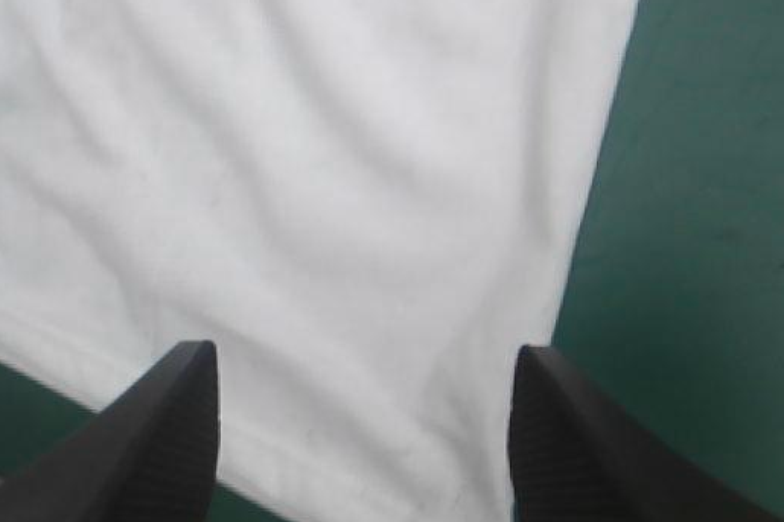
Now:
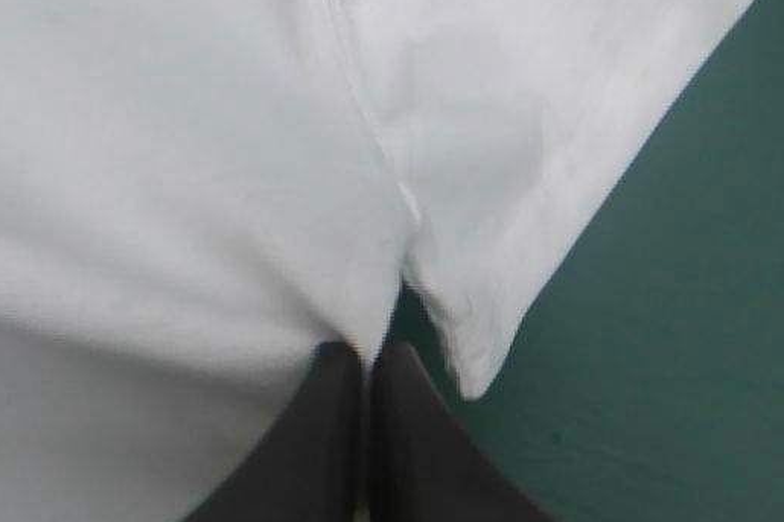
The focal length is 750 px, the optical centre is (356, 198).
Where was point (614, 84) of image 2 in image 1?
out of view
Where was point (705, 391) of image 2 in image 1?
out of view
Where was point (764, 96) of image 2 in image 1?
out of view
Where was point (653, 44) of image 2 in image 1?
out of view
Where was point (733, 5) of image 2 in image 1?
out of view
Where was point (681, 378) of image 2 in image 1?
out of view
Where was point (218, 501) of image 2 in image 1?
on the gripper
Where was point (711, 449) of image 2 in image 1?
out of view
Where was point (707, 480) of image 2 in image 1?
out of view
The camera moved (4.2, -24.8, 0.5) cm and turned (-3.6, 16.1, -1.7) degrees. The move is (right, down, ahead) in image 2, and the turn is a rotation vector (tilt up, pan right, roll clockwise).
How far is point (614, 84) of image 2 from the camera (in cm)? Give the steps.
Same point in image 1: out of view, so can't triangulate
Depth by eye ~ 25.5 cm
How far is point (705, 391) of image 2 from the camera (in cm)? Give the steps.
Same point in image 1: out of view, so can't triangulate
Depth by eye ~ 26.0 cm
